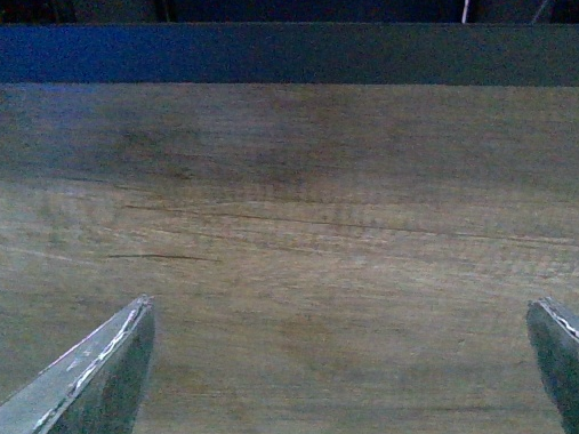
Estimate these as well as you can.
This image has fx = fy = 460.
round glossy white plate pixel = not in view
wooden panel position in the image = (x=302, y=194)
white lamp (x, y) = no white lamp in this image
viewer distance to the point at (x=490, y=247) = 24.9 cm
